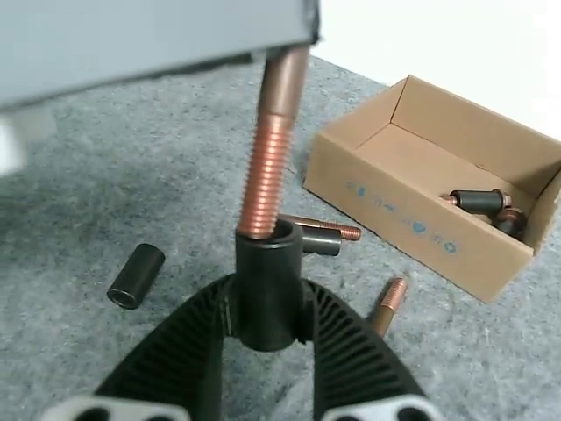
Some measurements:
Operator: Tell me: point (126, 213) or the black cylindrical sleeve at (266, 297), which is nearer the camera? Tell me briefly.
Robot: Should be the black cylindrical sleeve at (266, 297).
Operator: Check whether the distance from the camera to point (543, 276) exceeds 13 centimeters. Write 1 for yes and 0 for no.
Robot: 1
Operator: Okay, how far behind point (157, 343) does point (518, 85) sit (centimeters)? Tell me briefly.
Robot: Point (518, 85) is 29.5 centimeters farther back.
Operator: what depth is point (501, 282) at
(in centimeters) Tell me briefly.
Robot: I'd estimate 23.6 centimeters.
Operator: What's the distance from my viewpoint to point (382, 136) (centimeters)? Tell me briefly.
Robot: 37.1 centimeters, roughly.
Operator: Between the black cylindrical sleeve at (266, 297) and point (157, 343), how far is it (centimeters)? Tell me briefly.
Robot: The distance is about 2.9 centimeters.
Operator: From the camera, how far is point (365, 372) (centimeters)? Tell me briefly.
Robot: Roughly 8.6 centimeters.
